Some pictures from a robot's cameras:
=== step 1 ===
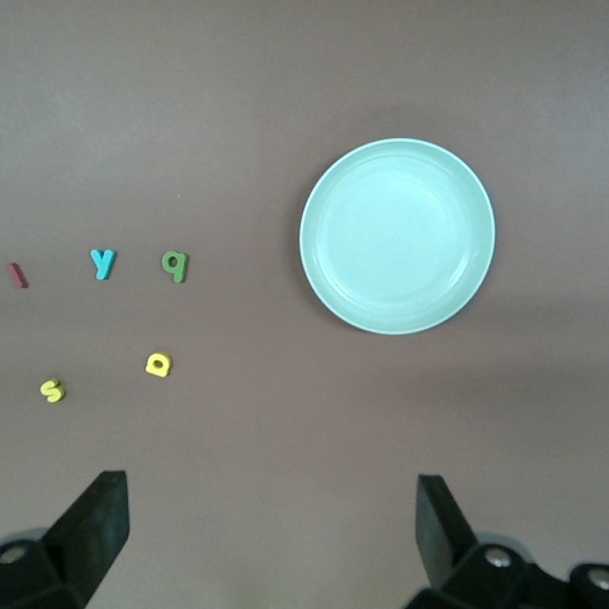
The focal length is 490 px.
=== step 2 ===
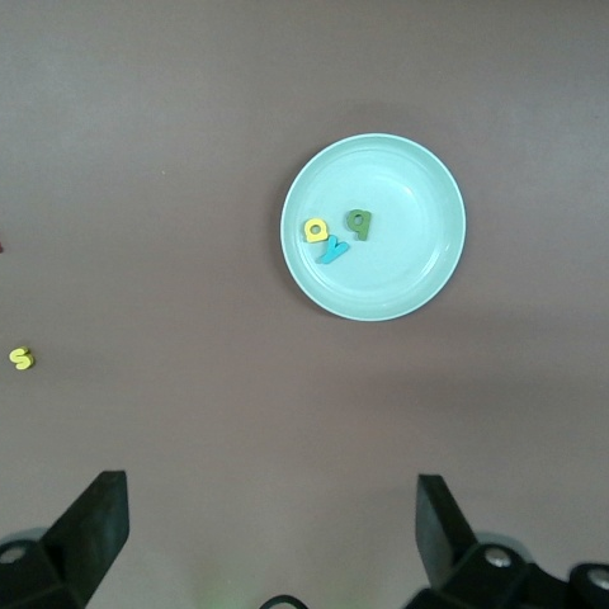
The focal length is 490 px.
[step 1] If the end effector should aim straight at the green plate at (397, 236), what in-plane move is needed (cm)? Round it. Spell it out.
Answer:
Right by eleven centimetres; up by nine centimetres.
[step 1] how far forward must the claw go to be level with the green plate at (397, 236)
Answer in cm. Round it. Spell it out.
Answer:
Thirty-seven centimetres.
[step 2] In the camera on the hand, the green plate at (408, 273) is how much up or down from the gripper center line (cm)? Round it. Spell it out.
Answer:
Up by five centimetres.
